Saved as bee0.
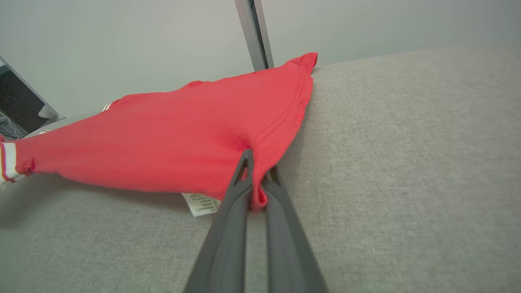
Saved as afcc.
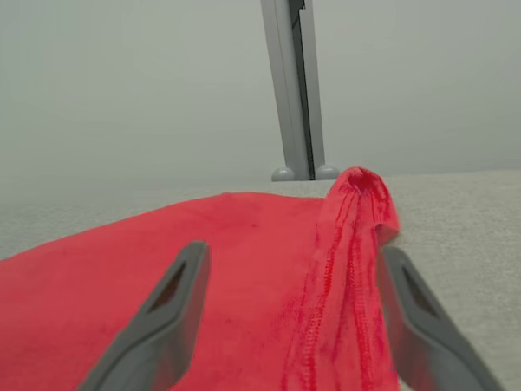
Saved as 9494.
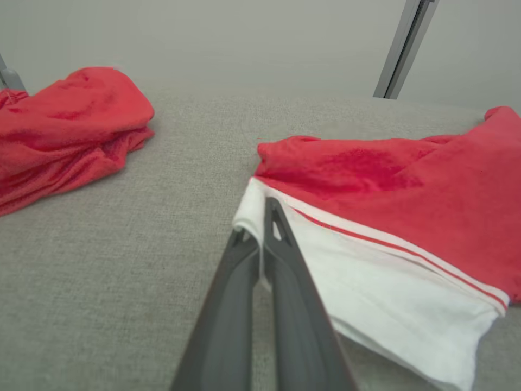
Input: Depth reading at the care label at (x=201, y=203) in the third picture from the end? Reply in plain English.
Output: In camera coordinates, the care label at (x=201, y=203) in the third picture from the end has a depth of 151 mm.
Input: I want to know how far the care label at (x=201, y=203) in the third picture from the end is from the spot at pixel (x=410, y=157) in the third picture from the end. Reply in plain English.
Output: As the crow flies, the care label at (x=201, y=203) in the third picture from the end to the spot at pixel (x=410, y=157) in the third picture from the end is 162 mm.
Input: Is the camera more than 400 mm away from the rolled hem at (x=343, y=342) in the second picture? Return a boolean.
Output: False
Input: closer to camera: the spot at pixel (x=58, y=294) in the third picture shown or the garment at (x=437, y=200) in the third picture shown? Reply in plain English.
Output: Of the spot at pixel (x=58, y=294) in the third picture shown and the garment at (x=437, y=200) in the third picture shown, the one in front from the camera's view is the spot at pixel (x=58, y=294) in the third picture shown.
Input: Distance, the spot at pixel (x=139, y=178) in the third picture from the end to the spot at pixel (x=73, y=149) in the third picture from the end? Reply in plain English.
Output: The straight-line distance between the spot at pixel (x=139, y=178) in the third picture from the end and the spot at pixel (x=73, y=149) in the third picture from the end is 106 mm.
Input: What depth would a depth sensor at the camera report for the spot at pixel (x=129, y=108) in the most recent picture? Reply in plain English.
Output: From the lens, the spot at pixel (x=129, y=108) in the most recent picture is about 240 mm away.
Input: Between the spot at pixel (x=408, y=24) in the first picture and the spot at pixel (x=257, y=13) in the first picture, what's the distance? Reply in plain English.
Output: The spot at pixel (x=408, y=24) in the first picture and the spot at pixel (x=257, y=13) in the first picture are 376 mm apart.
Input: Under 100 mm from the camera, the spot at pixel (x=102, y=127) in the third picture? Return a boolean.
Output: False
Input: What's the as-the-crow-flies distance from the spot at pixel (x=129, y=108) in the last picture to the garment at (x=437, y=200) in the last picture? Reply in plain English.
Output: The real-world distance between the spot at pixel (x=129, y=108) in the last picture and the garment at (x=437, y=200) in the last picture is approximately 260 mm.
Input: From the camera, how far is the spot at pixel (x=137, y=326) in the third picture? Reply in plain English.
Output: From the lens, the spot at pixel (x=137, y=326) in the third picture is about 139 mm away.
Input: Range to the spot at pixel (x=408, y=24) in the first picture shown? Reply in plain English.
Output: Relative to the camera, the spot at pixel (x=408, y=24) in the first picture shown sits at a depth of 471 mm.
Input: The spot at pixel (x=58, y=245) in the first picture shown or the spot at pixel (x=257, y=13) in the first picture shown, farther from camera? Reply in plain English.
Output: Of the spot at pixel (x=58, y=245) in the first picture shown and the spot at pixel (x=257, y=13) in the first picture shown, the more remote from the camera is the spot at pixel (x=257, y=13) in the first picture shown.
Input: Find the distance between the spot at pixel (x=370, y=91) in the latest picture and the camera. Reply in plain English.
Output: The distance between the lens and the spot at pixel (x=370, y=91) in the latest picture is 656 mm.
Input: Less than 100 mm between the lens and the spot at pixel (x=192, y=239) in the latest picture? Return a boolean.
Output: False
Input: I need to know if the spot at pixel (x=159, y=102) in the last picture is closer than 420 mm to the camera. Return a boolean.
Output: True
